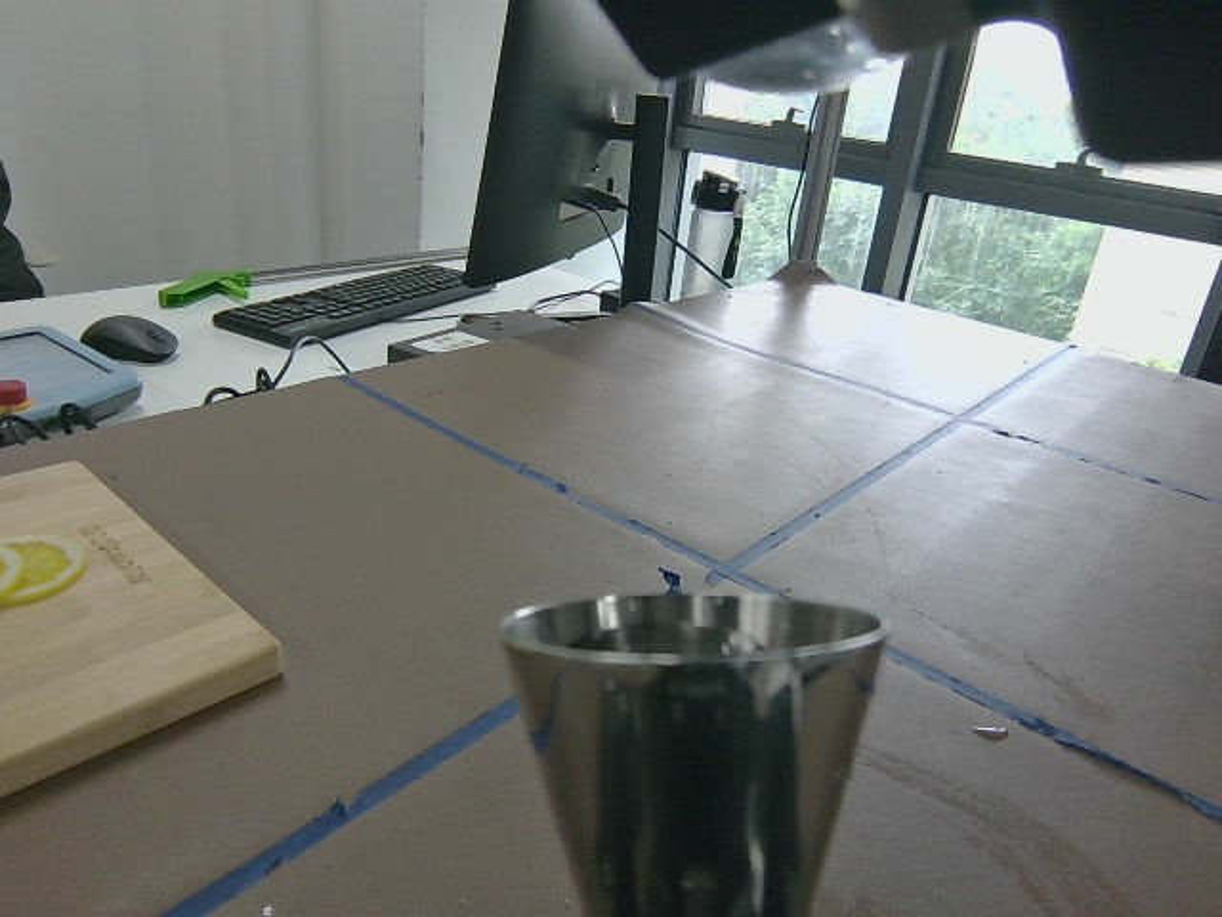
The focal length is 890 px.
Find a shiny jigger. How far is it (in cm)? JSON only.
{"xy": [694, 721], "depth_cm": 9.1}
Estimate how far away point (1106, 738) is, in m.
0.427
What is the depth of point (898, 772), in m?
0.391
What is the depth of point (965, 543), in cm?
59.7
